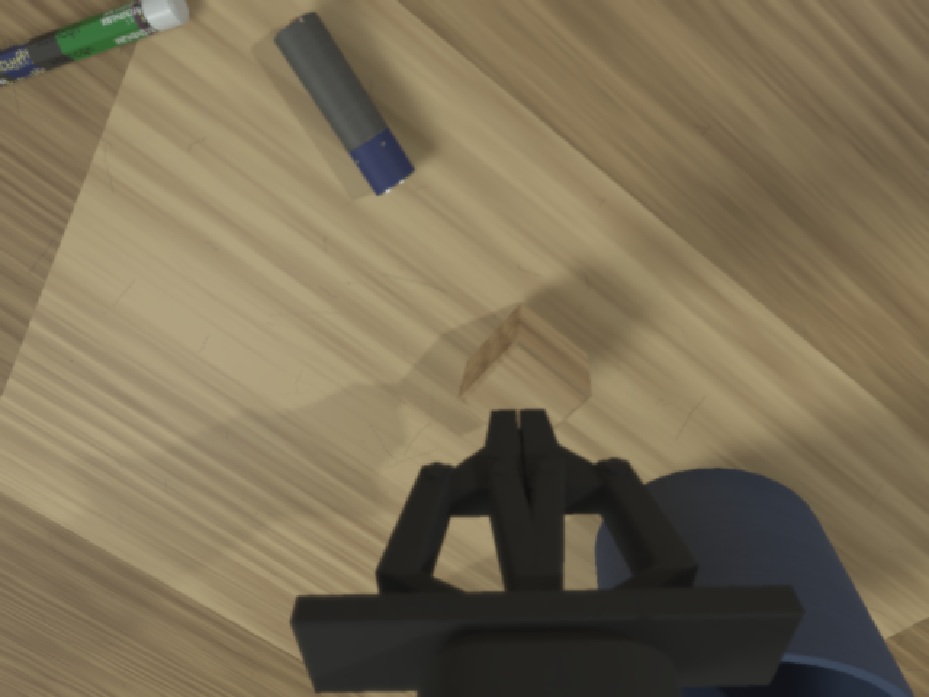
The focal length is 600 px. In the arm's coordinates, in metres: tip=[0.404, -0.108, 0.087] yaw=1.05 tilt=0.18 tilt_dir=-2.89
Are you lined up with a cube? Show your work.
Cube: at (526, 371)
Going straight down, the gripper lands at: (521, 376)
Offset right in the image ~ 0.001 m
Offset up in the image ~ 0.002 m
Image right, in the arm's axes = (cos(yaw), sin(yaw)) = (cos(1.05), sin(1.05)) = (0.498, 0.867)
Image up, in the arm's axes = (-sin(yaw), cos(yaw)) = (-0.867, 0.498)
Move = offset right * image right + offset up * image up = 0.001 * (0.498, 0.867) + 0.002 * (-0.867, 0.498) = (-0.001, 0.002) m
Goal = tip + move = (0.404, -0.108) + (-0.001, 0.002) = (0.403, -0.106) m
Distance to move = sqrt((-0.001)**2 + 0.002**2) = 0.002 m
Lined up (within 0.02 m)? 0.002 < 0.02, so yes
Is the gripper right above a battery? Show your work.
Battery: at (343, 102)
Going straight down, the gripper lands at: (521, 376)
Offset right in the image ~ -0.051 m
Offset up in the image ~ 0.077 m
Image right, in the arm's axes = (cos(yaw), sin(yaw)) = (cos(1.05), sin(1.05)) = (0.498, 0.867)
Image up, in the arm's axes = (-sin(yaw), cos(yaw)) = (-0.867, 0.498)
Move = offset right * image right + offset up * image up = -0.051 * (0.498, 0.867) + 0.077 * (-0.867, 0.498) = (-0.092, -0.006) m
Goal = tip + move = (0.404, -0.108) + (-0.092, -0.006) = (0.312, -0.114) m
Distance to move = sqrt((-0.092)**2 + (-0.006)**2) = 0.092 m
Lined up (within 0.02 m)? 0.092 >= 0.02, so no
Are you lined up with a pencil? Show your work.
Pencil: at (90, 37)
Going straight down, the gripper lands at: (521, 376)
Offset right in the image ~ -0.126 m
Offset up in the image ~ 0.095 m
Image right, in the arm's axes = (cos(yaw), sin(yaw)) = (cos(1.05), sin(1.05)) = (0.498, 0.867)
Image up, in the arm's axes = (-sin(yaw), cos(yaw)) = (-0.867, 0.498)
Move = offset right * image right + offset up * image up = -0.126 * (0.498, 0.867) + 0.095 * (-0.867, 0.498) = (-0.145, -0.062) m
Goal = tip + move = (0.404, -0.108) + (-0.145, -0.062) = (0.259, -0.170) m
Distance to move = sqrt((-0.145)**2 + (-0.062)**2) = 0.158 m
Lined up (within 0.02 m)? 0.158 >= 0.02, so no
